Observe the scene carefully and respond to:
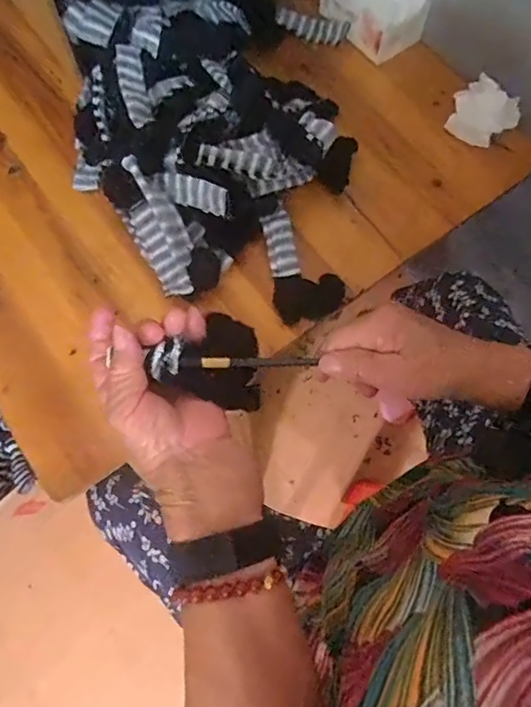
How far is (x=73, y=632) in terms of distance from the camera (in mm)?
924

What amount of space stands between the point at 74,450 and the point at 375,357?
1.174 feet

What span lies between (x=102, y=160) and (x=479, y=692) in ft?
2.092

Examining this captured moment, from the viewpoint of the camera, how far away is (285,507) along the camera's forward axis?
100.1 cm

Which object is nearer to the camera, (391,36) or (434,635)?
(434,635)

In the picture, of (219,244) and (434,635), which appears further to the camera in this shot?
(219,244)

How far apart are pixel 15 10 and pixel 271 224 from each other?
1.648 ft

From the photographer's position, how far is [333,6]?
723mm

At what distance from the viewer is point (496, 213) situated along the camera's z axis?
2.527 feet

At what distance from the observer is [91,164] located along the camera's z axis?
2.139 feet

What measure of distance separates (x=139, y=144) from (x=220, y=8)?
23.0 cm

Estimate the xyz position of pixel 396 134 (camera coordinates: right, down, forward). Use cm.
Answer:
(17.7, -29.6, 69.2)

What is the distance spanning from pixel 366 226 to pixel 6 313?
444 millimetres

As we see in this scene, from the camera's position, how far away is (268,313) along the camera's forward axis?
60.8cm

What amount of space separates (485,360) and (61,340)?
450 mm

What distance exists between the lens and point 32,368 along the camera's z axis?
1.868 ft

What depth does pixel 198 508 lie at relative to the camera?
0.306 meters

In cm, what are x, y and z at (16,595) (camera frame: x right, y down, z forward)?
(-44.5, 43.3, 91.6)

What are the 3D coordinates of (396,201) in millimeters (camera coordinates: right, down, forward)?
(168, -194, 656)

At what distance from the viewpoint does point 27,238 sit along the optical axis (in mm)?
631

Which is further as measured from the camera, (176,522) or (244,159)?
(244,159)

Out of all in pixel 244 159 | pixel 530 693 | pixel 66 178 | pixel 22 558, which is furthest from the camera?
pixel 22 558

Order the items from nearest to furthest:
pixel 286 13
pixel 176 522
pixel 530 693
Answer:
pixel 530 693 < pixel 176 522 < pixel 286 13
